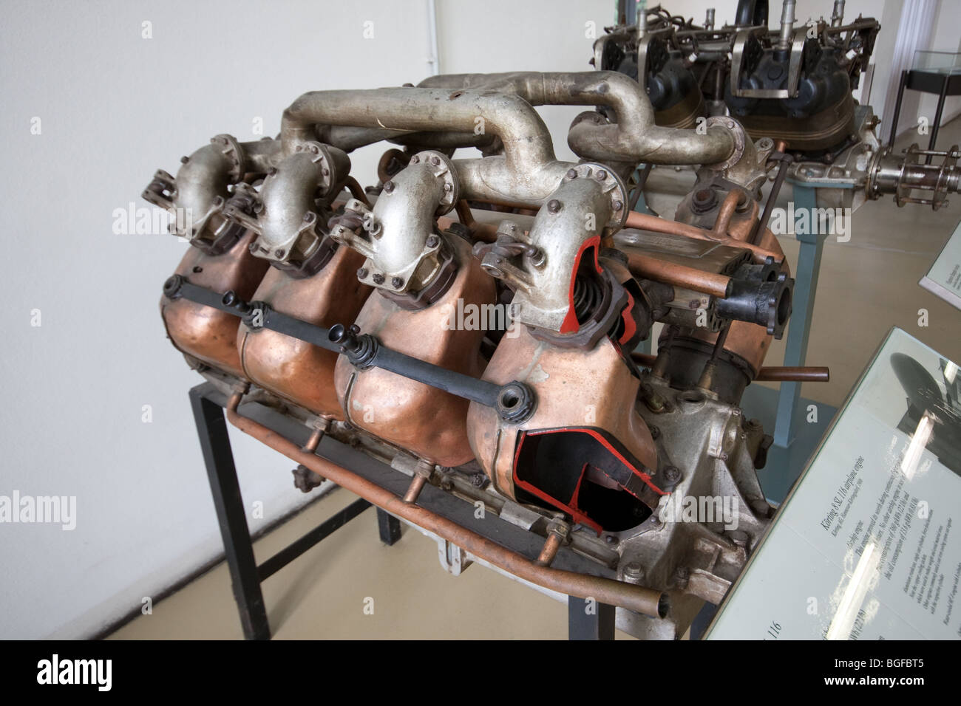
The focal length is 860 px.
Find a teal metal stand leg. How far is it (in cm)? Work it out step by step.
Location: (798, 314)
Edge pixels: (785, 444), (812, 189)
Span in the image = √((812 − 785)² + (444 − 189)²) = 256 px
True span ≈ 48.6 cm
Depth = focal length × true span / span in the image = 860 × 48.6 / 256 = 163.3 cm
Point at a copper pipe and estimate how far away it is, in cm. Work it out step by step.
Location: (457, 531)
Edge pixels: (227, 416), (661, 616)
Span in the image = √((661 − 227)² + (616 − 416)²) = 478 px
True span ≈ 46.8 cm
Depth = focal length × true span / span in the image = 860 × 46.8 / 478 = 84.2 cm
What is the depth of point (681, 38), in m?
1.632
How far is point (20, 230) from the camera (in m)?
1.170
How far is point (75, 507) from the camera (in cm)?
129.7
